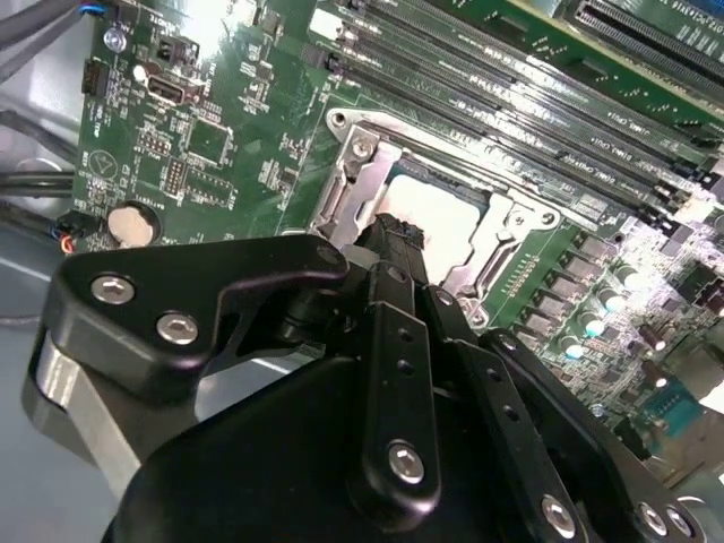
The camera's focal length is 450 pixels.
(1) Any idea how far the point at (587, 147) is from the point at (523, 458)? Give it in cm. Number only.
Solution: 13.6
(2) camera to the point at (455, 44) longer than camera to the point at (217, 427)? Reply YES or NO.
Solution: YES
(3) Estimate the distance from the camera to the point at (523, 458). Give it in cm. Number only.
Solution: 7.3
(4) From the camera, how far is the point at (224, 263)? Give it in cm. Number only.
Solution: 8.9
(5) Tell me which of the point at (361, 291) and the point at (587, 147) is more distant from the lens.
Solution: point at (587, 147)
